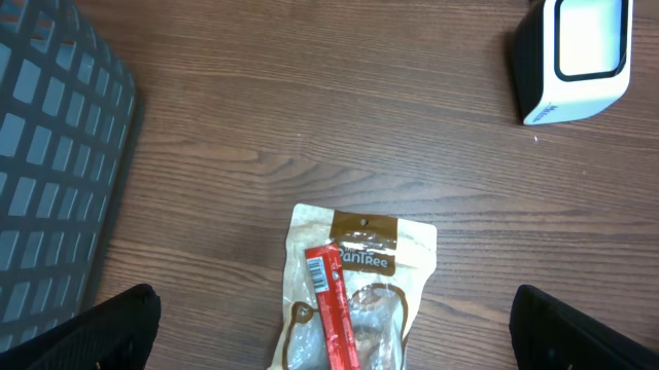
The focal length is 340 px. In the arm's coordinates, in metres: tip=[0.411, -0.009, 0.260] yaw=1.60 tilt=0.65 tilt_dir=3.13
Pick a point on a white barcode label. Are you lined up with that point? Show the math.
White barcode label: pixel (314, 262)
Going straight down, the gripper lands at: (321, 268)
Gap right in the image ≈ -0.007 m
Gap up in the image ≈ 0.005 m
Image right, in the arm's axes = (cos(yaw), sin(yaw)) = (cos(1.60), sin(1.60)) = (-0.029, 1.000)
Image up, in the arm's axes = (-sin(yaw), cos(yaw)) = (-1.000, -0.029)
Move = gap right · image right + gap up · image up = -0.007 · (-0.029, 1.000) + 0.005 · (-1.000, -0.029) = (-0.005, -0.007) m
Target = tip + move = (0.411, -0.009) + (-0.005, -0.007) = (0.406, -0.016) m
Length of the move = √((-0.005)² + (-0.007)²) = 0.009 m
Lined up (within 0.02 m)? 0.009 < 0.02, so yes
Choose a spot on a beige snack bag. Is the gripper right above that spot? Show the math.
Beige snack bag: pixel (387, 245)
Going straight down, the gripper lands at: (321, 268)
Gap right in the image ≈ 0.068 m
Gap up in the image ≈ 0.023 m
Image right, in the arm's axes = (cos(yaw), sin(yaw)) = (cos(1.60), sin(1.60)) = (-0.029, 1.000)
Image up, in the arm's axes = (-sin(yaw), cos(yaw)) = (-1.000, -0.029)
Move = gap right · image right + gap up · image up = 0.068 · (-0.029, 1.000) + 0.023 · (-1.000, -0.029) = (-0.025, 0.067) m
Target = tip + move = (0.411, -0.009) + (-0.025, 0.067) = (0.386, 0.058) m
Length of the move = √((-0.025)² + 0.067²) = 0.072 m
Lined up (within 0.02 m)? 0.072 ≥ 0.02, so no
